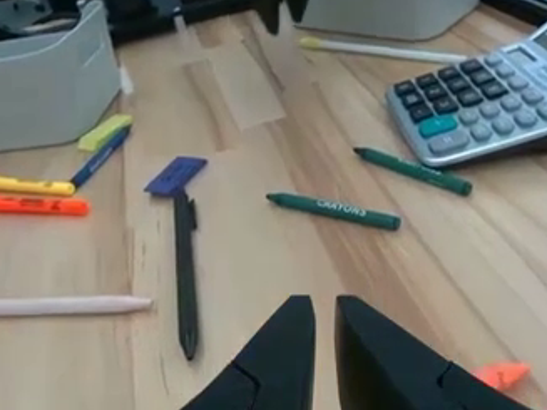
Q1. how much to move the arm left or right and up or down so it lines up with the calculator at [529, 99]
In mm, please.
A1. Right: 150 mm, then up: 9 mm.

Q2. is the green crayon at [337, 210] on the gripper's right side
Answer yes or no.
A2. Yes.

Q3. Give the along-axis distance from the fingertip plane to the green crayon at [337, 210]. In mm, please.
A3. 209 mm.

Q4. How far is it, along the gripper's heading, from the fingertips to the calculator at [529, 99]? In mm, please.
A4. 260 mm.

